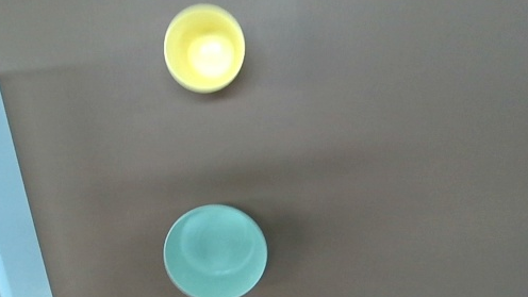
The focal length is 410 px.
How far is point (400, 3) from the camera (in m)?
0.450
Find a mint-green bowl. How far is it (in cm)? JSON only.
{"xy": [215, 245], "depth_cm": 52.2}
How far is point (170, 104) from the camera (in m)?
0.483
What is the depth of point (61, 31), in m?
0.467
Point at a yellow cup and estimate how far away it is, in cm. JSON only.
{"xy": [203, 36], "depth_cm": 45.6}
